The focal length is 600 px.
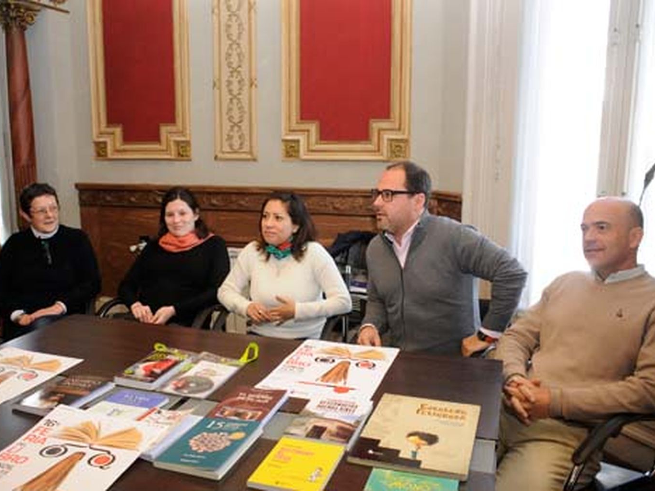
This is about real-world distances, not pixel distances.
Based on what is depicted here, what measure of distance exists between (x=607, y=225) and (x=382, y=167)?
1.92 metres

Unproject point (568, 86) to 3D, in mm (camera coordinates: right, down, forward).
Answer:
(1154, -762, 2894)

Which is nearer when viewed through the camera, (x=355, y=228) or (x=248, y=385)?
(x=248, y=385)

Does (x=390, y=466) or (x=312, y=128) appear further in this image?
(x=312, y=128)

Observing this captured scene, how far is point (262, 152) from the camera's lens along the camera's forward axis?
3957 millimetres

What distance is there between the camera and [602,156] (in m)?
2.76

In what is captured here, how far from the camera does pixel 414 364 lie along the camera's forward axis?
5.96ft

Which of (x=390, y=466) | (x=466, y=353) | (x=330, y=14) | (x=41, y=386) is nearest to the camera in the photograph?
(x=390, y=466)

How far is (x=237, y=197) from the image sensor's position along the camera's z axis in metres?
4.04

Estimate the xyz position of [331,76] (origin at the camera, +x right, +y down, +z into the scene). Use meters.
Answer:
(0.02, -1.05, 3.71)

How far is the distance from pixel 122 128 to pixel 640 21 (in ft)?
10.7

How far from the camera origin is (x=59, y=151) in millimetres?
4299

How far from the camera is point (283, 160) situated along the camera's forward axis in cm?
392

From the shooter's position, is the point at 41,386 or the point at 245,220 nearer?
the point at 41,386

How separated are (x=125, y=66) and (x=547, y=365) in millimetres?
3458

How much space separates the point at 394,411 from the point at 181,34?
3.29 meters

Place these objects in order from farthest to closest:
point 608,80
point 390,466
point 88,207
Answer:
1. point 88,207
2. point 608,80
3. point 390,466

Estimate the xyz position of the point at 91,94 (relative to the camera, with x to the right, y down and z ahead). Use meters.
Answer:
(-1.70, -1.09, 4.28)

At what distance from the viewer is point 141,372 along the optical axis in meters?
1.69

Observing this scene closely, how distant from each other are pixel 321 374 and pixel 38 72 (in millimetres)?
3610

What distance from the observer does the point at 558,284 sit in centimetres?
215

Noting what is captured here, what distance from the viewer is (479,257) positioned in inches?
91.0

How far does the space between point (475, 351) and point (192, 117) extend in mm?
2660
